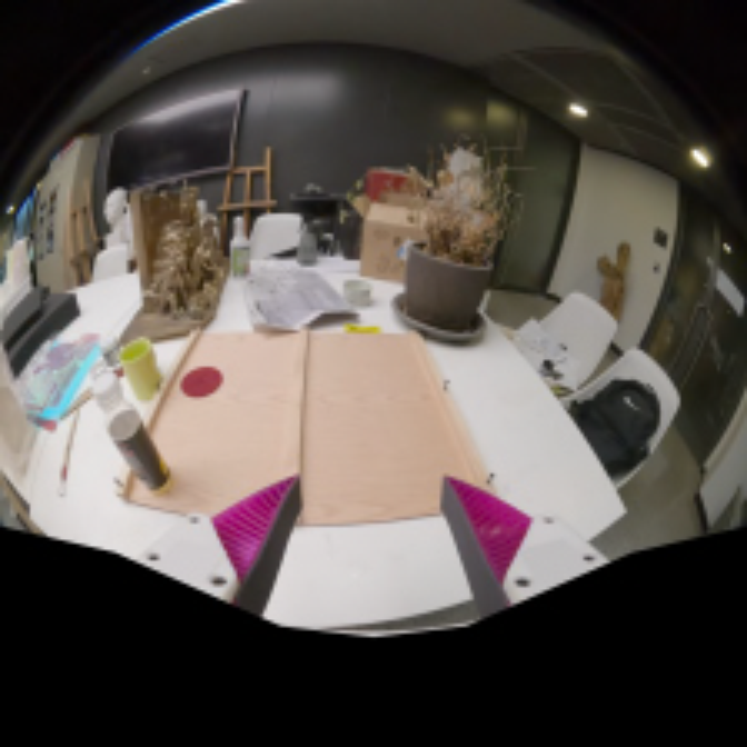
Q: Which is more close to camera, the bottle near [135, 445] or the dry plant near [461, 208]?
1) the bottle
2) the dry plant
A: 1)
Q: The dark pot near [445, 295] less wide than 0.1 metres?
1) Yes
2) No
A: 2)
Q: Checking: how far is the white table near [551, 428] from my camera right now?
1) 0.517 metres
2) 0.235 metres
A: 1)
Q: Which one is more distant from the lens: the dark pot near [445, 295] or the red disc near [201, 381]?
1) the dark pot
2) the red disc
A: 1)
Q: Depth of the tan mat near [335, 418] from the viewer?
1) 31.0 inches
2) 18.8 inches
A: 2)
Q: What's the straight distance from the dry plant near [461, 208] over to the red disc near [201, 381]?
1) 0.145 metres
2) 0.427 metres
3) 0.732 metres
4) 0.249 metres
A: 3)
